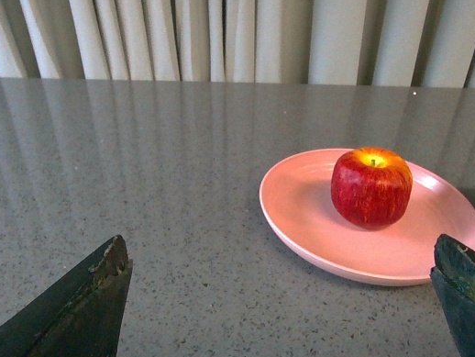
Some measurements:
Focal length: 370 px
The plate at pixel column 316, row 221 left of the gripper?

No.

does the apple at pixel column 370, row 187 fall within 10 centimetres of gripper tips

No.

How far forward until the jaws are level with the plate at pixel column 316, row 221?

Roughly 19.7 centimetres.

